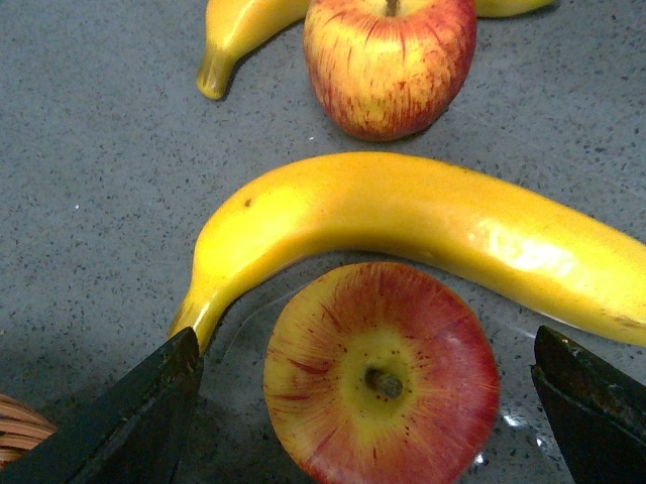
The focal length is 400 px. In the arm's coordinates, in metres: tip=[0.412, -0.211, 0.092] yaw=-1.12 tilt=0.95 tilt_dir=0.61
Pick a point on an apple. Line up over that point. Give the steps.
Apple: pixel (382, 382)
Going straight down, the gripper lands at: (361, 338)
Error right in the image ≈ 0.006 m
Error up in the image ≈ -0.012 m
Image right, in the arm's axes = (cos(yaw), sin(yaw)) = (cos(-1.12), sin(-1.12)) = (0.436, -0.900)
Image up, in the arm's axes = (-sin(yaw), cos(yaw)) = (0.900, 0.436)
Move = error right · image right + error up · image up = 0.006 · (0.436, -0.900) + (-0.012) · (0.900, 0.436) = (-0.008, -0.011) m
New position = tip + move = (0.412, -0.211) + (-0.008, -0.011) = (0.404, -0.222) m
Length of the move = √((-0.008)² + (-0.011)²) = 0.014 m
Lined up already (within 0.02 m)? 0.014 < 0.02, so yes
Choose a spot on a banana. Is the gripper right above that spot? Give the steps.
Banana: pixel (460, 221)
Going straight down, the gripper lands at: (361, 338)
Error right in the image ≈ 0.034 m
Error up in the image ≈ 0.045 m
Image right, in the arm's axes = (cos(yaw), sin(yaw)) = (cos(-1.12), sin(-1.12)) = (0.436, -0.900)
Image up, in the arm's axes = (-sin(yaw), cos(yaw)) = (0.900, 0.436)
Move = error right · image right + error up · image up = 0.034 · (0.436, -0.900) + 0.045 · (0.900, 0.436) = (0.055, -0.011) m
New position = tip + move = (0.412, -0.211) + (0.055, -0.011) = (0.467, -0.222) m
Length of the move = √(0.055² + (-0.011)²) = 0.056 m
Lined up (within 0.02 m)? 0.056 ≥ 0.02, so no
